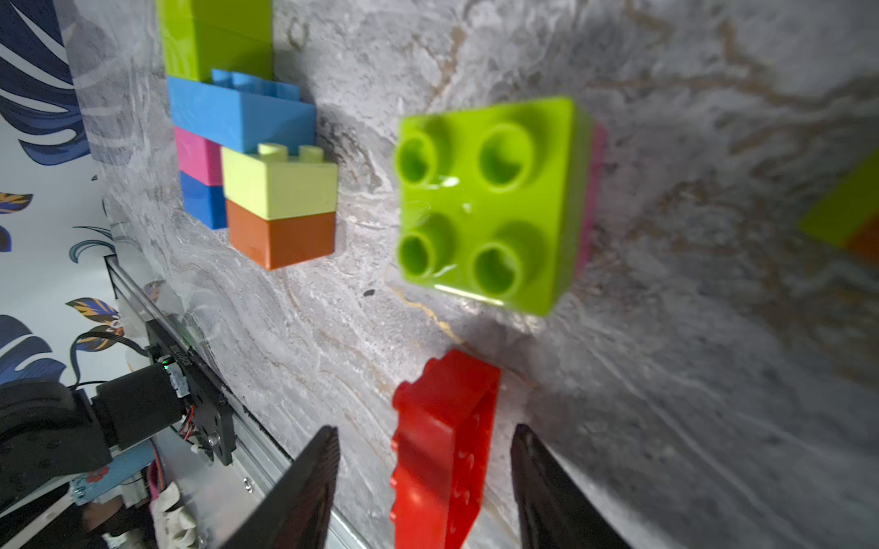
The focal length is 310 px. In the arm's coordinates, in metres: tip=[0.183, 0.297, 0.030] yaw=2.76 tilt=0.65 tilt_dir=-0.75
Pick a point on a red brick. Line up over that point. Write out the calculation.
Red brick: pixel (447, 403)
Where the gripper would land: (428, 443)
Error right in the image ≈ 0.007 m
Error up in the image ≈ 0.016 m
Image right, in the arm's axes = (cos(yaw), sin(yaw)) = (cos(2.76), sin(2.76)) = (-0.928, 0.372)
Image up, in the arm's axes = (-sin(yaw), cos(yaw)) = (-0.372, -0.928)
Move = error right × image right + error up × image up = 0.007 × (-0.928, 0.372) + 0.016 × (-0.372, -0.928) = (-0.012, -0.012) m
Goal = tip + move = (0.183, 0.297) + (-0.012, -0.012) = (0.171, 0.285) m
Length of the move = √((-0.012)² + (-0.012)²) = 0.017 m
Lined up to begin with (within 0.02 m)? 0.017 < 0.02, so yes
